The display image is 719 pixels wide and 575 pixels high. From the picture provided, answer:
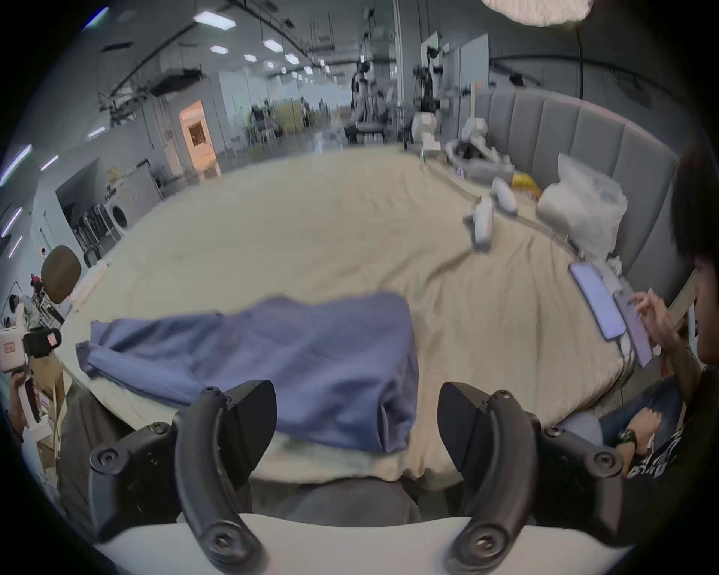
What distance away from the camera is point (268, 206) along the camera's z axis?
0.50 metres

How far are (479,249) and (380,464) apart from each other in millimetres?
341

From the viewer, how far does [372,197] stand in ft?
1.54

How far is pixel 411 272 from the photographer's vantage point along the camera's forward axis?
0.977ft

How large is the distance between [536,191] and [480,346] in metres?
0.62

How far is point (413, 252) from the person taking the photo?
327mm

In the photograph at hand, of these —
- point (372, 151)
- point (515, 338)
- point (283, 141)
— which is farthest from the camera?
point (283, 141)

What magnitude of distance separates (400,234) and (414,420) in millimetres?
290

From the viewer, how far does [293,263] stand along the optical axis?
0.33 metres

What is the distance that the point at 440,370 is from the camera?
20.1 centimetres

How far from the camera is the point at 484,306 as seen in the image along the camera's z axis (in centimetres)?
24.9

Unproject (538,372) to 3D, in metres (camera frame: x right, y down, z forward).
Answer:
(0.210, 0.100, 0.178)

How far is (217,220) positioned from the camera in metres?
0.49

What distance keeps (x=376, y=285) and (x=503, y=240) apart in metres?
0.27

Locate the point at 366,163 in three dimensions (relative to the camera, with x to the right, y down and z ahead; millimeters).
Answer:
(24, -449, 684)

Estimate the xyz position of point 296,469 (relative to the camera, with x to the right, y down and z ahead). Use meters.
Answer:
(-0.057, 0.165, 0.140)

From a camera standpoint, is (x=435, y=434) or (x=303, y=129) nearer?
(x=435, y=434)

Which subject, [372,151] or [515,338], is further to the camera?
[372,151]

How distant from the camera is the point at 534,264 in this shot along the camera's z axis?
0.29m

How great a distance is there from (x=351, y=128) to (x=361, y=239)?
155.81 inches

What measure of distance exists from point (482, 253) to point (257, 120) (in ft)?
23.48

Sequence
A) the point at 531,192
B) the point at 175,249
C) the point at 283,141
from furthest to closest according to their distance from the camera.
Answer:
the point at 283,141 → the point at 531,192 → the point at 175,249

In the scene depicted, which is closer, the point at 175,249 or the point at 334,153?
the point at 175,249
